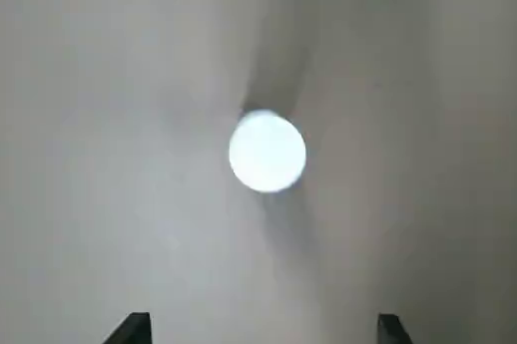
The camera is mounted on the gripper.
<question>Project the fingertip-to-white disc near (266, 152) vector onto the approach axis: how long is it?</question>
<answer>15.5 centimeters</answer>
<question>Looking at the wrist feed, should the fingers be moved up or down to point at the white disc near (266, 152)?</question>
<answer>up</answer>
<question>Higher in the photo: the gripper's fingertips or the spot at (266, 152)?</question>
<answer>the spot at (266, 152)</answer>
